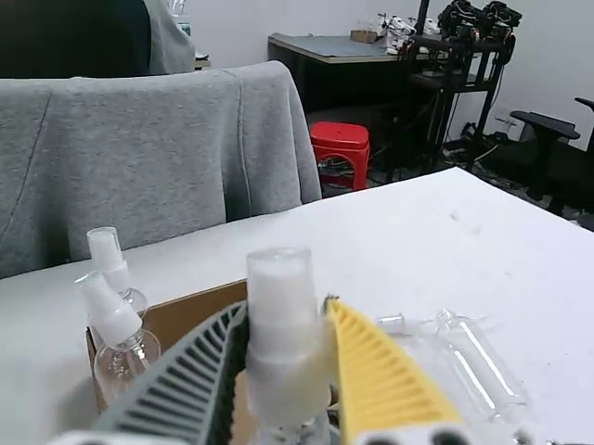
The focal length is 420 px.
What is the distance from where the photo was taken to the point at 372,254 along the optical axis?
1.773 feet

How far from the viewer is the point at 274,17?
7.442 ft

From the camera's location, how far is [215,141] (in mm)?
523

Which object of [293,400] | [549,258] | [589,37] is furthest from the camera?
[589,37]

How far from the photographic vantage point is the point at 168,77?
1.547 feet

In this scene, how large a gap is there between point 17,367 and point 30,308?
7.8 cm

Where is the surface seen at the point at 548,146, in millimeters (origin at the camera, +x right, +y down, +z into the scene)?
(884, -272, 1483)

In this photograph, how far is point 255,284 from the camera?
0.371 feet

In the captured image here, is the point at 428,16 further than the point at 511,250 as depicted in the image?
Yes

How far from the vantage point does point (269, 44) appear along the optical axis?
2.313 meters

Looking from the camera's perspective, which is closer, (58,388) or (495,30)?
(58,388)

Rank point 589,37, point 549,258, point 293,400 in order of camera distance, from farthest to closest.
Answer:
1. point 589,37
2. point 549,258
3. point 293,400

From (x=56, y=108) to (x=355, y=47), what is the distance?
207.1 centimetres

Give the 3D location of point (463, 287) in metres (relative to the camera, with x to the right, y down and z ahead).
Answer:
(0.193, 0.075, 0.489)

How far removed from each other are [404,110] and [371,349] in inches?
97.11

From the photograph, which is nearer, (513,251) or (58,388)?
(58,388)

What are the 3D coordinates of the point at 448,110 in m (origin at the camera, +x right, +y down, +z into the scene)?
(0.762, -0.570, 2.128)

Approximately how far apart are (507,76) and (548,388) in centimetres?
243.6

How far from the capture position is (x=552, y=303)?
473 mm

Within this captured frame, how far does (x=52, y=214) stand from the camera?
46.6cm

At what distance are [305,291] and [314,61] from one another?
228.5 cm

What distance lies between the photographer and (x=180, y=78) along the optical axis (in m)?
0.473

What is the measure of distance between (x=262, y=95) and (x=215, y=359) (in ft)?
1.578
